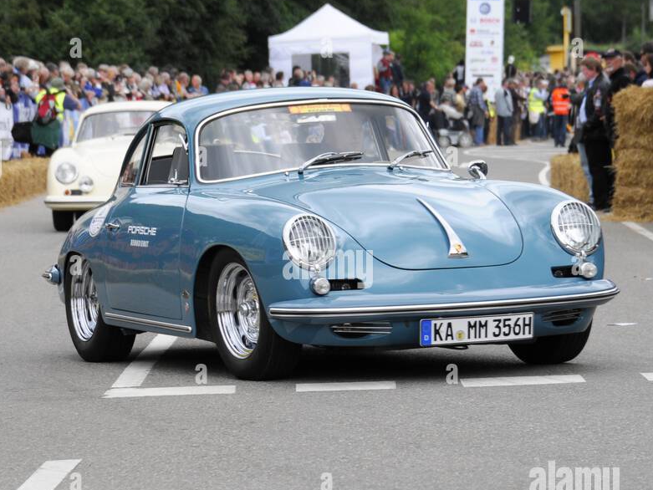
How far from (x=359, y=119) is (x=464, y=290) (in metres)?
1.88

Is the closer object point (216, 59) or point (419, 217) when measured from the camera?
point (419, 217)

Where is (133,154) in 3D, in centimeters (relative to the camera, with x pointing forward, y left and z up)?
(1169, 115, 54)

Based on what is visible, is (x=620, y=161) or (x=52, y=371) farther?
(x=620, y=161)

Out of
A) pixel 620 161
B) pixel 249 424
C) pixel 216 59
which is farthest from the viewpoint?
pixel 216 59

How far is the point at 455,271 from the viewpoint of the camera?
9.56 metres

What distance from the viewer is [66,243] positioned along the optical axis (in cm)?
1182

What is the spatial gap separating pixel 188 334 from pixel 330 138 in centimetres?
144

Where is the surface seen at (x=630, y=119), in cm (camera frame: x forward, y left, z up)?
(2318, -359, 148)

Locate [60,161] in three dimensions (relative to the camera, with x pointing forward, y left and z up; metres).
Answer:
(23.18, 3.15, 0.98)

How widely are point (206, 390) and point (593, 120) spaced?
49.9ft

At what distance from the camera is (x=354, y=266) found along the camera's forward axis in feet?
31.1

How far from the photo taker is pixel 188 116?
11052 mm

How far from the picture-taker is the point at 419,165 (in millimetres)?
11019

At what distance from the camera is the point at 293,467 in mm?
7454

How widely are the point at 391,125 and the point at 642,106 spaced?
40.6ft

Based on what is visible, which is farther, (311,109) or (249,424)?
(311,109)

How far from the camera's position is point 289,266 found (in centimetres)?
943

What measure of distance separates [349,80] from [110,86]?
664 inches

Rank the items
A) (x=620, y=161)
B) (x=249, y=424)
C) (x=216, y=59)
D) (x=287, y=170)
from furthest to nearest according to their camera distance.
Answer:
1. (x=216, y=59)
2. (x=620, y=161)
3. (x=287, y=170)
4. (x=249, y=424)

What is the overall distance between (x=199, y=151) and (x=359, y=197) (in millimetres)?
1344

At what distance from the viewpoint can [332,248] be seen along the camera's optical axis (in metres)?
9.48

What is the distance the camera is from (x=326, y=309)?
9307 millimetres
